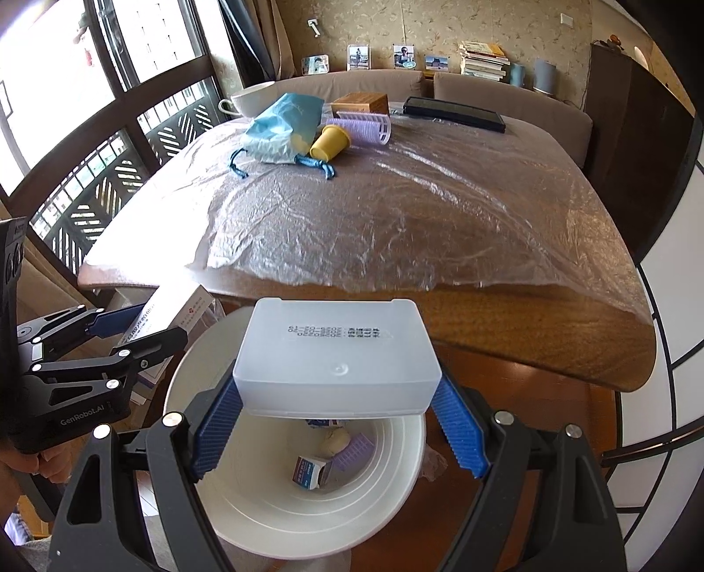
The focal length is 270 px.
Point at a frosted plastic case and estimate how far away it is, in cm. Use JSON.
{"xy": [337, 357], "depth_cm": 10.9}
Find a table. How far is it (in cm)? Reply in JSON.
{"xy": [506, 326], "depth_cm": 14.0}
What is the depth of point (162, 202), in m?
0.307
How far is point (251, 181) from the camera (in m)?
0.272
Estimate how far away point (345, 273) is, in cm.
17.9
